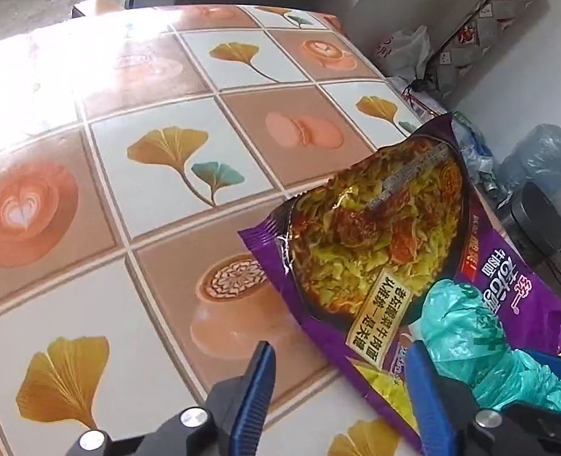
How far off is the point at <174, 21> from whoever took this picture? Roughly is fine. 29 centimetres
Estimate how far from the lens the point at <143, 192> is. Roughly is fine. 18 centimetres
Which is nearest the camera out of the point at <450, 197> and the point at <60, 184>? the point at <60, 184>
